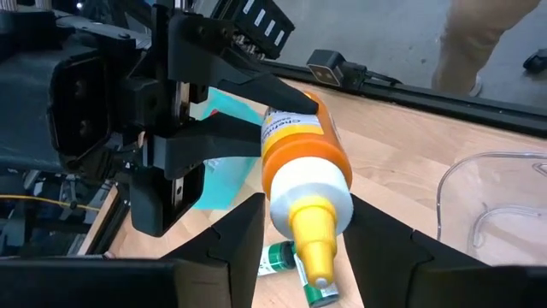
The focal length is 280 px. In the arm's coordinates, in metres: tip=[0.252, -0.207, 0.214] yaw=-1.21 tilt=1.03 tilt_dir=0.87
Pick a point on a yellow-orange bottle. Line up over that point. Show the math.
Yellow-orange bottle: pixel (306, 168)
Where the gripper would land: (301, 205)
Gap right in the image: about 0.011 m
Gap up in the image: about 0.009 m
Image right, in the arm's axes = (cos(yaw), sin(yaw)) = (cos(-1.21), sin(-1.21)) = (0.353, -0.936)
Image up, in the arm's axes = (-sin(yaw), cos(yaw)) = (0.936, 0.353)
Move = gap right * image right + gap up * image up = 0.011 * (0.353, -0.936) + 0.009 * (0.936, 0.353) = (0.012, -0.007) m
Target = tip + move = (0.252, -0.207) + (0.012, -0.007) = (0.264, -0.214) m
Length of the move = sqrt(0.012^2 + (-0.007)^2) = 0.014 m
Lined up to begin with (within 0.02 m)? 0.014 < 0.02, so yes
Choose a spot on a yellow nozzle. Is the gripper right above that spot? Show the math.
Yellow nozzle: pixel (312, 214)
Where the gripper would land: (301, 205)
Gap right in the image: about 0.014 m
Gap up in the image: about -0.010 m
Image right, in the arm's axes = (cos(yaw), sin(yaw)) = (cos(-1.21), sin(-1.21)) = (0.353, -0.936)
Image up, in the arm's axes = (-sin(yaw), cos(yaw)) = (0.936, 0.353)
Move = gap right * image right + gap up * image up = 0.014 * (0.353, -0.936) + (-0.010) * (0.936, 0.353) = (-0.004, -0.017) m
Target = tip + move = (0.252, -0.207) + (-0.004, -0.017) = (0.248, -0.224) m
Length of the move = sqrt((-0.004)^2 + (-0.017)^2) = 0.017 m
Lined up (within 0.02 m)? 0.017 < 0.02, so yes
